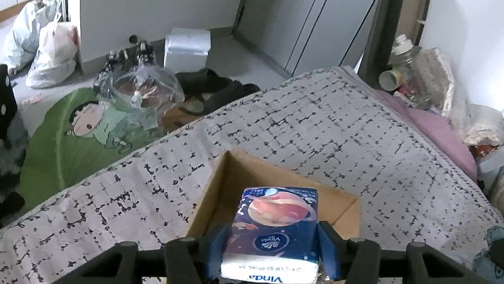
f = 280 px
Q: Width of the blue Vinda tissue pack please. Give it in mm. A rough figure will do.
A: About 41 mm.
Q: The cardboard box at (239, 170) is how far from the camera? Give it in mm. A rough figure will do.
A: About 292 mm.
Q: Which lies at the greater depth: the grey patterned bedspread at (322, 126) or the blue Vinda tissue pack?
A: The grey patterned bedspread.
